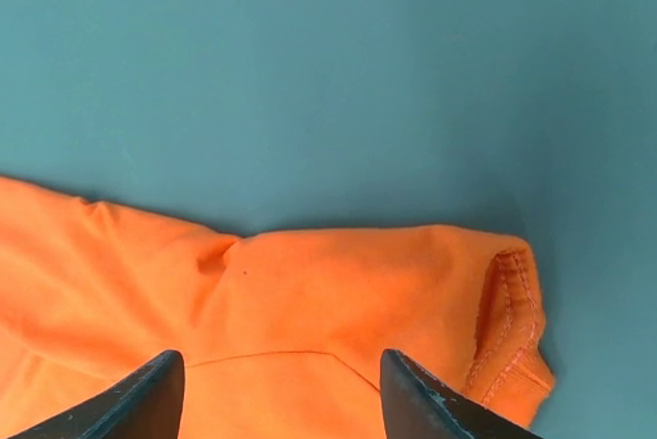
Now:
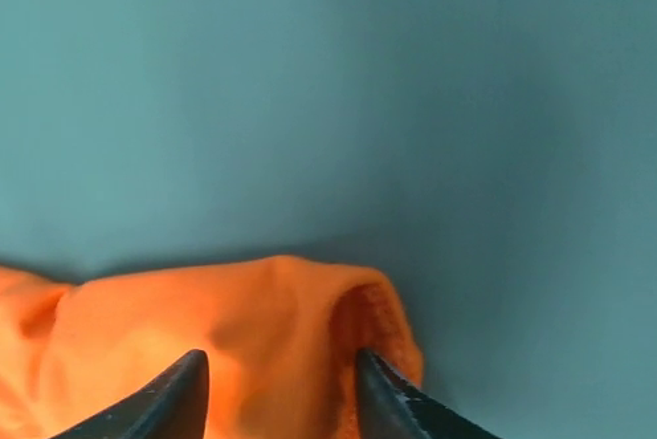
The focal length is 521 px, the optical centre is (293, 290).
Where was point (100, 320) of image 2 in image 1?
[272, 259]
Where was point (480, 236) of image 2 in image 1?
[610, 215]
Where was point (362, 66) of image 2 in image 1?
[530, 77]
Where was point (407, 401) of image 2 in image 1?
on the gripper
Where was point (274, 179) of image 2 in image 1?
[440, 160]
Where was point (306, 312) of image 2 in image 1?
[461, 260]
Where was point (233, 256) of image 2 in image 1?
[391, 220]
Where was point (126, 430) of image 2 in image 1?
on the gripper
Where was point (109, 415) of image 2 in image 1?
on the gripper
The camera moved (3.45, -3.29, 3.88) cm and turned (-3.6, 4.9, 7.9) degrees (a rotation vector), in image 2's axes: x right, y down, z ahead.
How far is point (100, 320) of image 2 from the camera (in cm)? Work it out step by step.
In image 1: (272, 259)
Lens distortion: small
Corrected for the turn = (272, 259) rotated by (3.6, -4.9, -7.9) degrees = (221, 232)
Shift in x = 221 - 100 = 121 px
Pixels from centre = 221 - 293 = -72 px
Depth = (focal length * move right - pixels from centre * move ahead) / shift = (521 * 3.45 - (-72) * 3.88) / 121 = (1797.45 - (-279.36)) / 121 = 2076.81 / 121 = 17.2 cm
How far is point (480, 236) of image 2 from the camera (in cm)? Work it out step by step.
In image 1: (610, 215)
Lens distortion: small
Corrected for the turn = (610, 215) rotated by (3.6, -4.9, -7.9) degrees = (541, 147)
Shift in y = 147 - 236 = -89 px
Pixels from centre = 147 - 290 = -143 px
Depth = (focal length * move down - pixels from centre * move ahead) / shift = (521 * (-3.29) - (-143) * 3.88) / (-89) = (-1714.09 - (-554.84)) / (-89) = -1159.25 / (-89) = 13.0 cm
